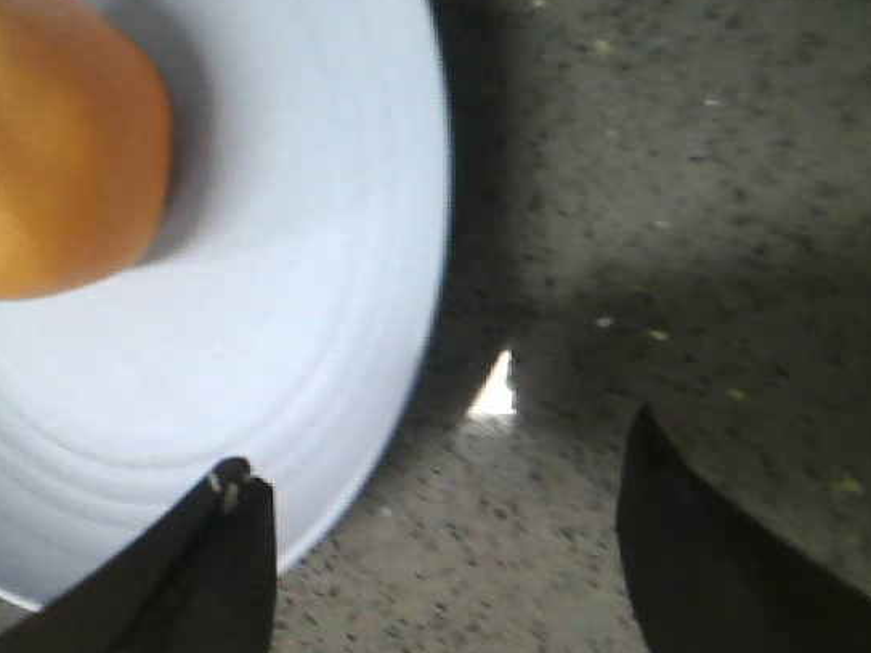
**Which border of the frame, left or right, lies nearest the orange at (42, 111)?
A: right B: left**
B

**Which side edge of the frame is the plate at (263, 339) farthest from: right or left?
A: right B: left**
A

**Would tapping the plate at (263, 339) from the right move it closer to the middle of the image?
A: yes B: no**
B

